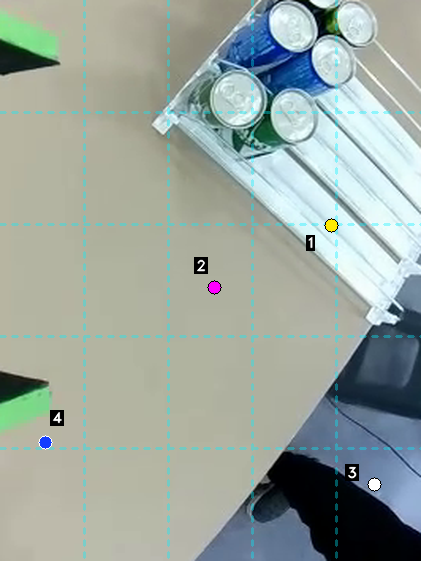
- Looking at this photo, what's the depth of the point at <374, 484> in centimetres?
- About 186.7 centimeters.
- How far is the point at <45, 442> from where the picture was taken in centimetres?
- About 57.9 centimeters.
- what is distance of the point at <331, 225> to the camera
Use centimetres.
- About 67.8 centimeters.
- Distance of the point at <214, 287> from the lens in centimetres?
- About 63.4 centimeters.
